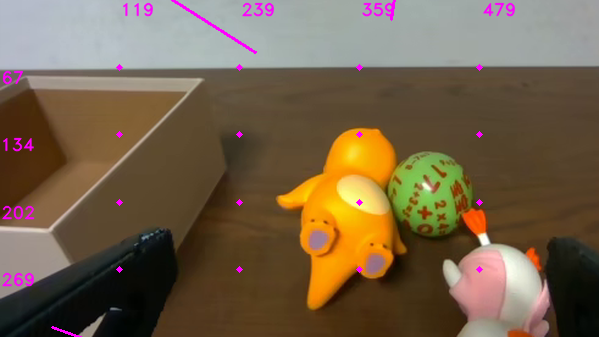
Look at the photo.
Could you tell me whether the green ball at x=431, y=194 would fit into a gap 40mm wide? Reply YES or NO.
NO.
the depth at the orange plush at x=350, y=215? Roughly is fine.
Approx. 244mm.
